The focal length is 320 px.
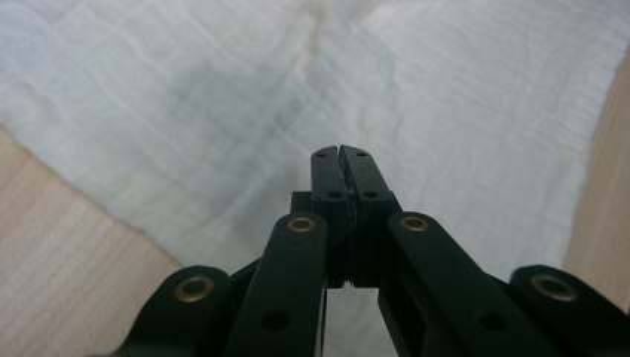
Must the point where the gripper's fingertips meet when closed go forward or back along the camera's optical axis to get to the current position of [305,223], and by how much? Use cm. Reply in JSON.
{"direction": "back", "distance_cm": 3.6}

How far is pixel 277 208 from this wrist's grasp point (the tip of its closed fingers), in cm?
2.7

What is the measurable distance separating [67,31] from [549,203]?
0.691ft

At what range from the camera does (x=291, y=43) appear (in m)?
0.140

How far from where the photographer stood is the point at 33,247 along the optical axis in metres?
0.103

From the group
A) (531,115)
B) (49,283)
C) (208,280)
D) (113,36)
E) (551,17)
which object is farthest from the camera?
(551,17)

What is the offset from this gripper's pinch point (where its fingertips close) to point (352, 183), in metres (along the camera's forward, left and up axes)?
(-0.023, 0.000, 0.001)

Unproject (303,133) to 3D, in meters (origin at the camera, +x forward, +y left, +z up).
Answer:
(0.129, 0.005, 0.018)

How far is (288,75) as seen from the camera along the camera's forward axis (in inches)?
5.32

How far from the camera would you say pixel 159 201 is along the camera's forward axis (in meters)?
0.113

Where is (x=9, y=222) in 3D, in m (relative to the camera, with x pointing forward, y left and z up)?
(0.104, 0.099, -0.014)

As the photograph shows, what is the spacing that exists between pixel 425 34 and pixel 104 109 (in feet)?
0.466

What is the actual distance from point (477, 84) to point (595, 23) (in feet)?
0.300

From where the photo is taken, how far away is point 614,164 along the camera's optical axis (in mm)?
154

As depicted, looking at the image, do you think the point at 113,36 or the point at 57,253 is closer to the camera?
the point at 57,253

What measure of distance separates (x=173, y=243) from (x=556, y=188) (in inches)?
6.36

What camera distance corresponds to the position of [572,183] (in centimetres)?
14.6

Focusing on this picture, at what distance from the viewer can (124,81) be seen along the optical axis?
12.3cm

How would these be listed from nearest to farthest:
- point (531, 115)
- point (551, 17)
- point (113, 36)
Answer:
1. point (113, 36)
2. point (531, 115)
3. point (551, 17)

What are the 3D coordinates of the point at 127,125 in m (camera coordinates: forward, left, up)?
(0.119, 0.070, 0.020)

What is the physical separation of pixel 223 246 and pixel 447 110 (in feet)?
0.363

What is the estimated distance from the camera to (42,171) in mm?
110

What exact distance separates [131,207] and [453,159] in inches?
5.01

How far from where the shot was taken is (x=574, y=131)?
154 mm

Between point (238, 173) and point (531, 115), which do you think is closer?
point (238, 173)

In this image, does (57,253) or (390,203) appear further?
(57,253)

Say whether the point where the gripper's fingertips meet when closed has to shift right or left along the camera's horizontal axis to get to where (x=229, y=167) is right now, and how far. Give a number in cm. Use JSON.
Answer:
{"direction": "left", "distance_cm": 4.2}
